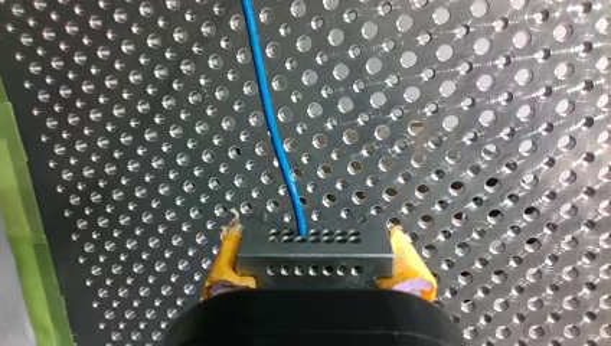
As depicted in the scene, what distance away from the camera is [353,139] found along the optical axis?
27.4cm

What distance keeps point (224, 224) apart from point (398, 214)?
123 mm

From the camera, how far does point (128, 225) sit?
1.089ft

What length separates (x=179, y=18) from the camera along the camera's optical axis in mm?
279

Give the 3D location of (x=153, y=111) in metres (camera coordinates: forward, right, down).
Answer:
(0.301, -0.107, -0.051)

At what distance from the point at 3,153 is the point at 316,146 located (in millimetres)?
253

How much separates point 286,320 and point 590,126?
9.25 inches

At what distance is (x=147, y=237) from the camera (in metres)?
0.331

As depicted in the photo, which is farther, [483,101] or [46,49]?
[46,49]

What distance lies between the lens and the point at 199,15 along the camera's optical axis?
275 mm

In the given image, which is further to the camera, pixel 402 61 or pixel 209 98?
pixel 209 98

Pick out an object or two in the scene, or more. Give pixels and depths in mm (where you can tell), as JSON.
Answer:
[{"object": "perforated table", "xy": [467, 144], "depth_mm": 257}, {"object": "black connector", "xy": [314, 261], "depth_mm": 113}, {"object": "blue cable", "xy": [275, 137]}]

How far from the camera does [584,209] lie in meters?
0.252

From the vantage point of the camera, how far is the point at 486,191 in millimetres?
262

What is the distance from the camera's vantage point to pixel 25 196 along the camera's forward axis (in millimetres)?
349

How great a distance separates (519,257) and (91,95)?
306mm

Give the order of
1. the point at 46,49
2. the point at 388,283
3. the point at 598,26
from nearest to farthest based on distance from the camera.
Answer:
the point at 388,283 → the point at 598,26 → the point at 46,49

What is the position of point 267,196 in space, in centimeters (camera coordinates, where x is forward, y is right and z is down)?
(29.8, -2.8, 0.8)
